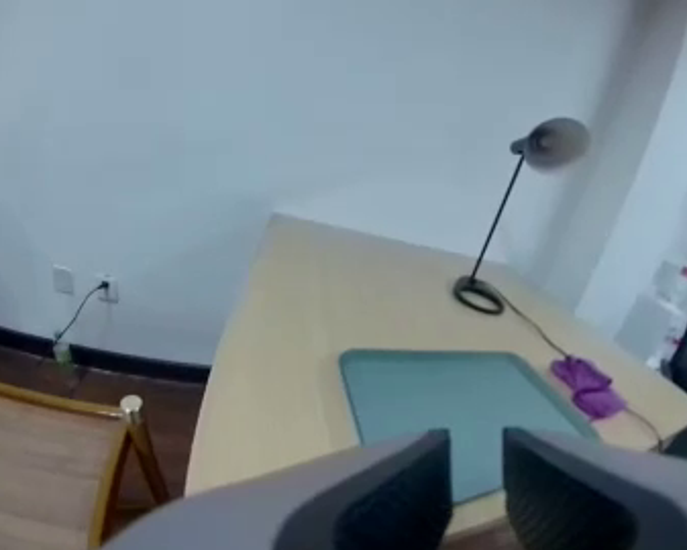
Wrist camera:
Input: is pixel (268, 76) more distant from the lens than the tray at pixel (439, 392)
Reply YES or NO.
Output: YES.
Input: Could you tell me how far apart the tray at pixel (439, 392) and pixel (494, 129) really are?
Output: My estimate is 1.045 m.
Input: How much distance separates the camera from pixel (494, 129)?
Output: Close to 1.017 m.
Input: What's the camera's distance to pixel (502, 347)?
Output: 0.561 m.
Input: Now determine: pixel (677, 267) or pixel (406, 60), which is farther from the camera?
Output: Pixel (677, 267) lies farther out.
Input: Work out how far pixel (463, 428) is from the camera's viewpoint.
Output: 0.351 m, roughly.
